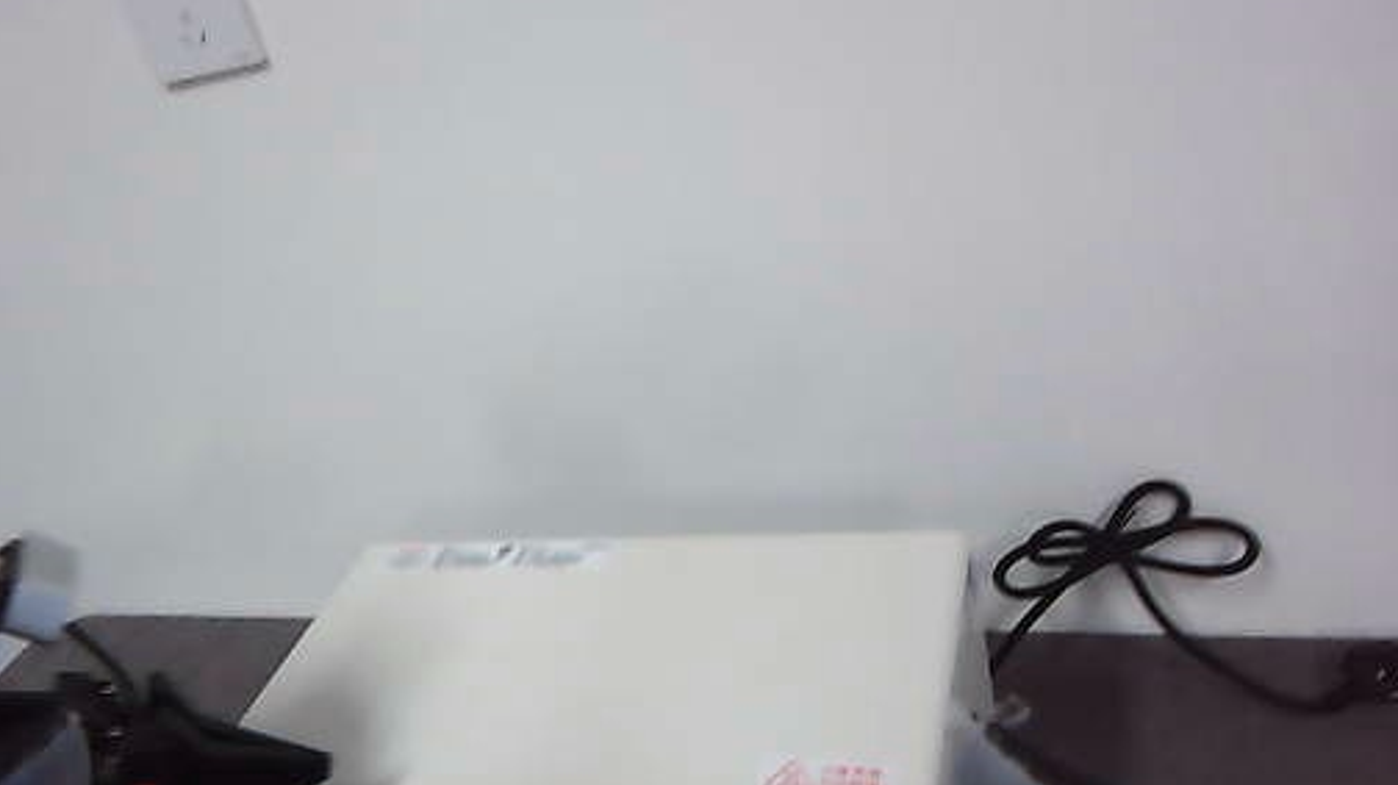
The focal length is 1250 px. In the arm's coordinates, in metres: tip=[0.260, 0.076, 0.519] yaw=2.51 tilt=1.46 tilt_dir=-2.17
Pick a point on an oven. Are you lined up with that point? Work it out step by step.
Oven: pixel (653, 783)
Where the gripper would land if it went straight down: below the image
Gap right in the image ≈ -0.005 m
Gap up in the image ≈ 0.318 m
Image right, in the arm's axes = (cos(yaw), sin(yaw)) = (cos(2.51), sin(2.51)) = (-0.807, 0.590)
Image up, in the arm's axes = (-sin(yaw), cos(yaw)) = (-0.590, -0.807)
Move = gap right × image right + gap up × image up = -0.005 × (-0.807, 0.590) + 0.318 × (-0.590, -0.807) = (-0.184, -0.260) m
New position = tip + move = (0.260, 0.076) + (-0.184, -0.260) = (0.076, -0.184) m
Distance to move = √((-0.184)² + (-0.260)²) = 0.319 m
Lined up (within 0.02 m)? 0.319 ≥ 0.02, so no
